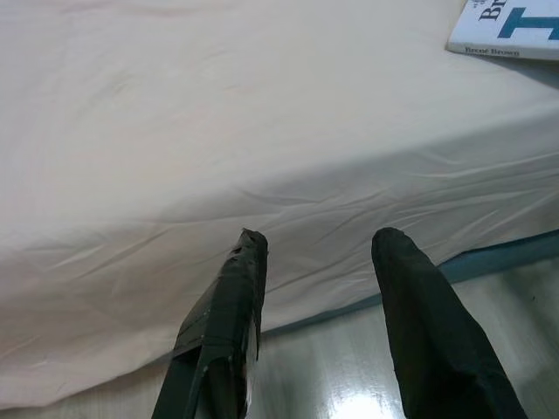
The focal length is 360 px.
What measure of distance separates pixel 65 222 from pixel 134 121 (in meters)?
0.09

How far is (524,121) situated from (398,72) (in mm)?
89

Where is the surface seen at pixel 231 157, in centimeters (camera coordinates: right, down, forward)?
(-3.5, -3.5, 24.3)

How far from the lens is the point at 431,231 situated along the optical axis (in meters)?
0.30

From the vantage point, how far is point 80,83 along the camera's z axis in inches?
11.68

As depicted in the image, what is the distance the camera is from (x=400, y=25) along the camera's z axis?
0.922 ft

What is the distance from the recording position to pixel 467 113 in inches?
9.24

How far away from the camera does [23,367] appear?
0.33 metres

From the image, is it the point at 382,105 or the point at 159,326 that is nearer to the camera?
the point at 382,105

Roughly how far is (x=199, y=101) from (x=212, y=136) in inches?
1.48

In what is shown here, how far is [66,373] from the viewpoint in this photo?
34.4 centimetres

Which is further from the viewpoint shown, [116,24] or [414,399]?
[116,24]

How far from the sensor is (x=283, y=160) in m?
0.24

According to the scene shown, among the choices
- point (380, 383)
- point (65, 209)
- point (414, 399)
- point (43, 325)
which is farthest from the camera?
point (380, 383)

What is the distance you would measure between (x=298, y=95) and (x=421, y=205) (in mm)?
123

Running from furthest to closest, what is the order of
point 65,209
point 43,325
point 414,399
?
point 43,325 → point 65,209 → point 414,399

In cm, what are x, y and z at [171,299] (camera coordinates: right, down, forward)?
(-9.2, 7.7, 29.8)

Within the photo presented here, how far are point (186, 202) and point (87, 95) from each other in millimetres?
139

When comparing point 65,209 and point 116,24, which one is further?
point 116,24

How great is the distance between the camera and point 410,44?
0.883 ft

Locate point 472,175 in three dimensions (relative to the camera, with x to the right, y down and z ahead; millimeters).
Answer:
(135, -23, 250)

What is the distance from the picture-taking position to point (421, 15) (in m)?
0.28

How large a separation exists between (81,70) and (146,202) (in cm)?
15.9
